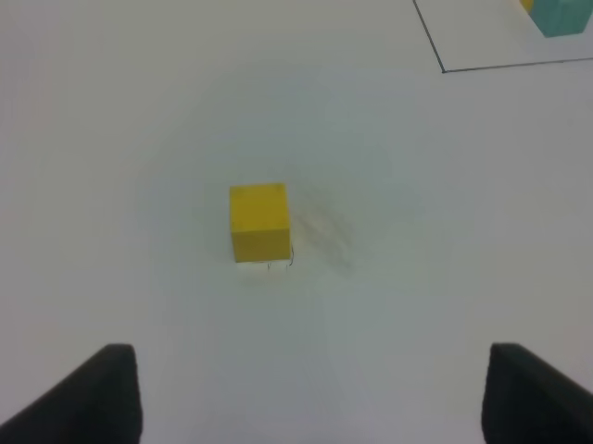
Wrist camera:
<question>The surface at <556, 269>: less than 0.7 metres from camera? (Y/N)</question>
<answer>Y</answer>
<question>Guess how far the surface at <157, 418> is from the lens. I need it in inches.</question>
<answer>~12.9 inches</answer>
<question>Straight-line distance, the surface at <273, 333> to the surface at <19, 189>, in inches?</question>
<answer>~9.0 inches</answer>
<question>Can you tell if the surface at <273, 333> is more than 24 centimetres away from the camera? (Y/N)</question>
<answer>Y</answer>
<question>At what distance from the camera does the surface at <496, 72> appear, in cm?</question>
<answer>~49.9 centimetres</answer>
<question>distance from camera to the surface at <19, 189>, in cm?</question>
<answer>~42.9 centimetres</answer>
